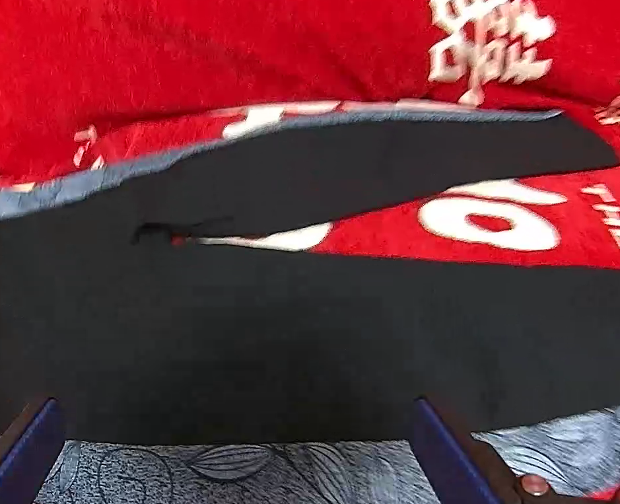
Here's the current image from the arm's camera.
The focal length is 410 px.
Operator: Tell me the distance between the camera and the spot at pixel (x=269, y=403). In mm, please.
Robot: Somewhere near 193 mm.
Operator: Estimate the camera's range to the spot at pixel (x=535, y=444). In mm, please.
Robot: It's roughly 171 mm from the lens.
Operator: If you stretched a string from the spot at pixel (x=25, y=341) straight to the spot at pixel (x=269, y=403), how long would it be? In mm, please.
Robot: 182 mm or so.
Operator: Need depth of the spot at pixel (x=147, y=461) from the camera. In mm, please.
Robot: About 176 mm from the camera.
